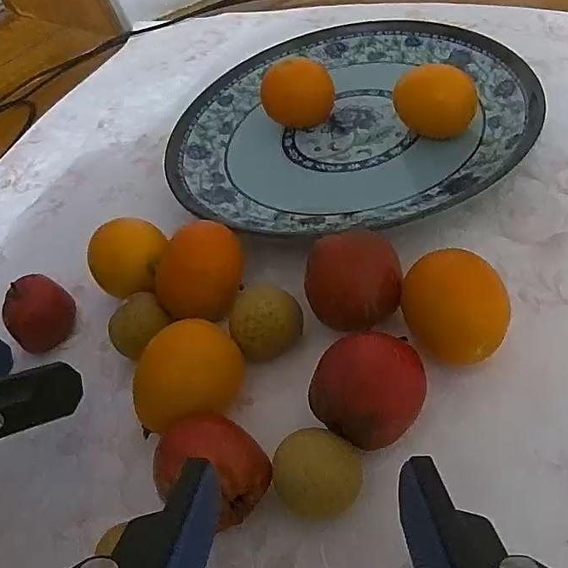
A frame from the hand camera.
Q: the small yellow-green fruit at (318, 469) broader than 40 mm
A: nope
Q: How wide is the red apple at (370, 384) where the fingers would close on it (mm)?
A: 30 mm
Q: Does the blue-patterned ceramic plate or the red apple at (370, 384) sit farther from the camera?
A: the blue-patterned ceramic plate
